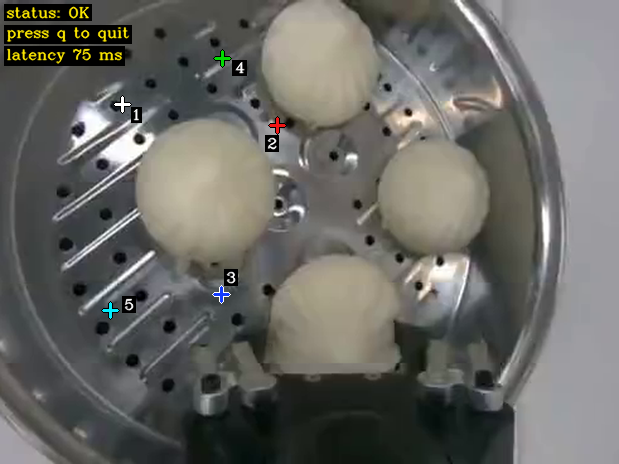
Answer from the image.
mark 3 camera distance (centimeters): 18.2
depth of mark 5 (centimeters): 17.2
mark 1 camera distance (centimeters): 18.4
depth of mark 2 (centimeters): 19.6
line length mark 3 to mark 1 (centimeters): 9.3
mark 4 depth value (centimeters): 19.4
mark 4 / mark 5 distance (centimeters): 12.2
